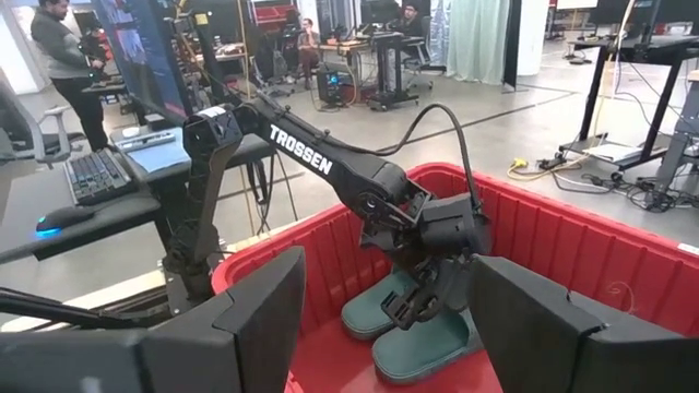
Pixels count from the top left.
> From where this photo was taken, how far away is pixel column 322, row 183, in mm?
The camera is 3083 millimetres from pixel column 322, row 183.
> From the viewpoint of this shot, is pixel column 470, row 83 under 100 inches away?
Nope
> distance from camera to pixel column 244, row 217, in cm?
Its depth is about 261.3 centimetres.
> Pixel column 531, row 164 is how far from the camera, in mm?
The depth is 3109 millimetres.
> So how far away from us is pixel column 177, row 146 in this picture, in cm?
That's 111.1 centimetres.
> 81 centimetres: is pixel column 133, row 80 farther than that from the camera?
Yep
